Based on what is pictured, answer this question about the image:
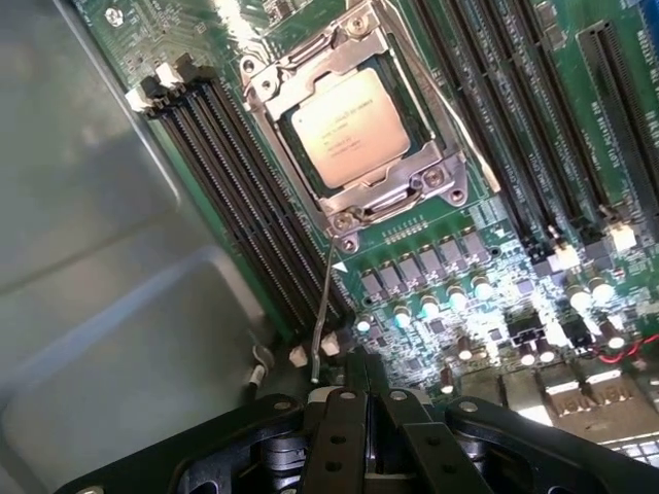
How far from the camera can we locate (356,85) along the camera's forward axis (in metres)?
0.166

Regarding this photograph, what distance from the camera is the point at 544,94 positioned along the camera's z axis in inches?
6.13

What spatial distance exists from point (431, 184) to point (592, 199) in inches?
2.55

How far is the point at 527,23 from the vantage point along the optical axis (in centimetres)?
14.9

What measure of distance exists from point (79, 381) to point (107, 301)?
3.1 centimetres

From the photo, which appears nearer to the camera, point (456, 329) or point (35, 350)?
point (35, 350)

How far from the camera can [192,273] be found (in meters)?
0.197

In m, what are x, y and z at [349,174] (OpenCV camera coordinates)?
(0.009, -0.034, 0.180)

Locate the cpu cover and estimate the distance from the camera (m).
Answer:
[401,195], 0.179 m

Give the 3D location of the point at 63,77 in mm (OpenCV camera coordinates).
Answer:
(-114, -75, 172)

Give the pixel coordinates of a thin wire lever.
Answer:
(318, 330)

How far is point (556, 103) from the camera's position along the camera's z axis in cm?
15.6

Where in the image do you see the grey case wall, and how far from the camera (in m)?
[94, 258], 0.151 m

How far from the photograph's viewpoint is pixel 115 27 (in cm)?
18.9

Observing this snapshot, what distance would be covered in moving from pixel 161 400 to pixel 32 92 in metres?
0.130

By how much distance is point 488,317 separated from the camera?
19.8cm

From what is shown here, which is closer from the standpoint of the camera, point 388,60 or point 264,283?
point 388,60

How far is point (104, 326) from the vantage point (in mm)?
145

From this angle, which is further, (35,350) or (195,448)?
(35,350)
